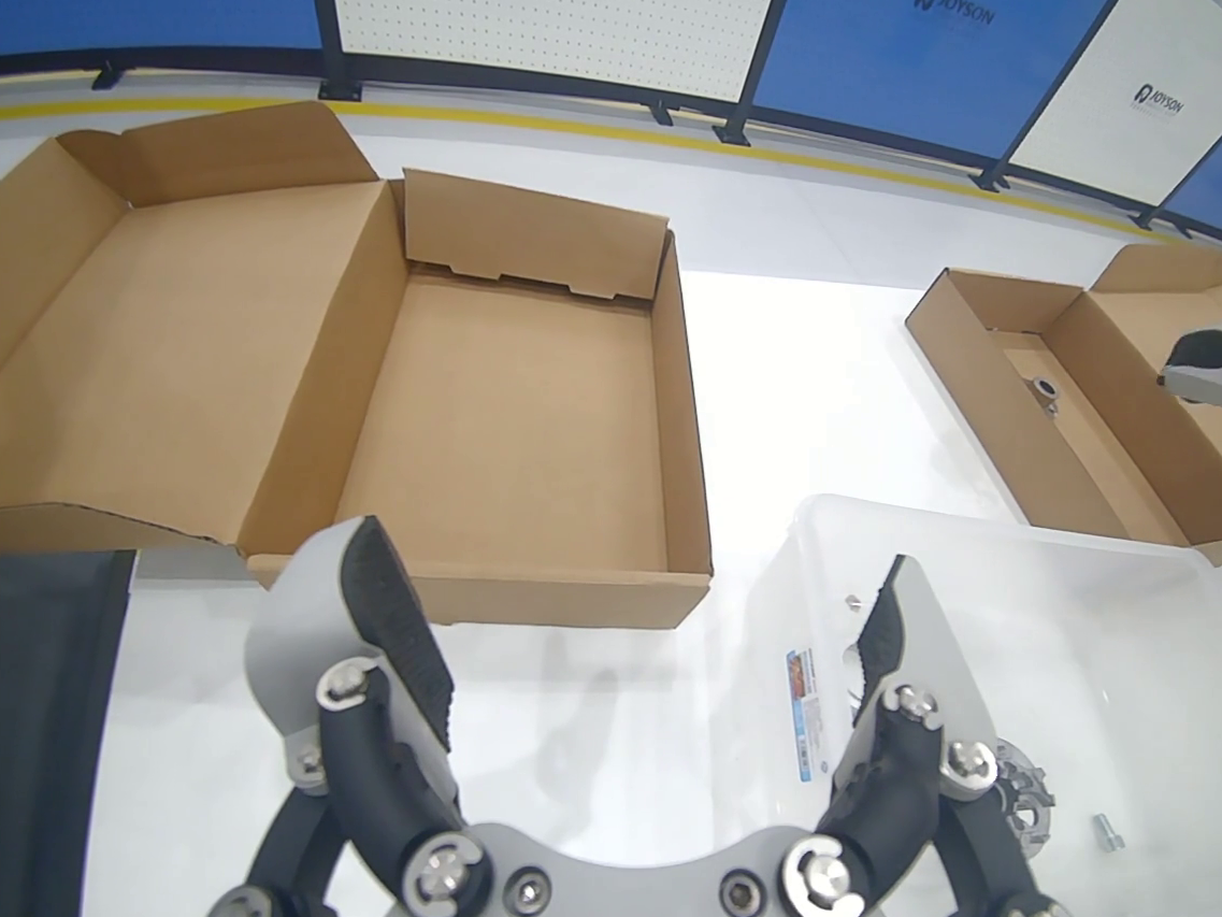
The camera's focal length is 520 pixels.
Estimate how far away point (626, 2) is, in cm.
134.0
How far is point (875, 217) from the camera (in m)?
1.69
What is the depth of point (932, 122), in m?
1.75
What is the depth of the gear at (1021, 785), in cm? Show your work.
True size ≈ 5.1 cm
Edges: (1002, 738), (1045, 843)
Apparent size = sqrt((1045 - 1002)^2 + (843 - 738)^2) = 113 px
Distance = focal length * true size / apparent size = 520 * 5.1 / 113 = 23.5 cm
